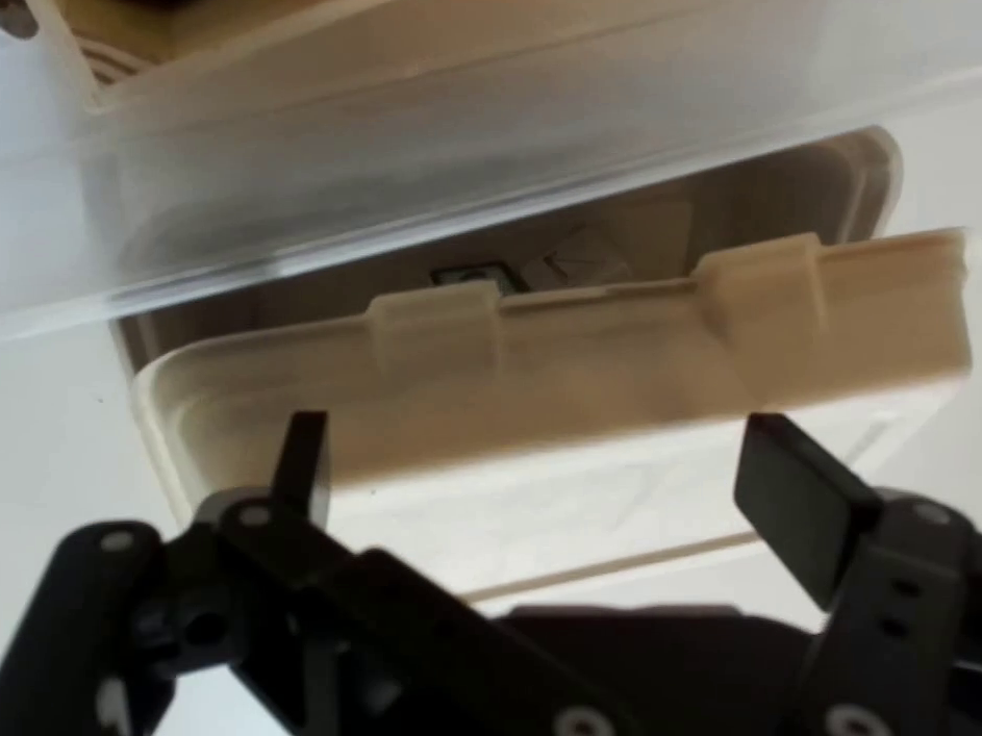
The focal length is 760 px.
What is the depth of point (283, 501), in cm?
12.1
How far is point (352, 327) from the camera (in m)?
0.177
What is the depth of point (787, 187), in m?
0.245
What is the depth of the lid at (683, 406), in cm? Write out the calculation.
Physical size: about 20.4 cm
Edge pixels: (161, 482), (968, 366)
Size in pixels = sqrt((968 - 161)^2 + (482 - 366)^2) = 815 px
Depth = focal length * physical size / size in pixels = 760 * 20.4 / 815 = 19.0 cm
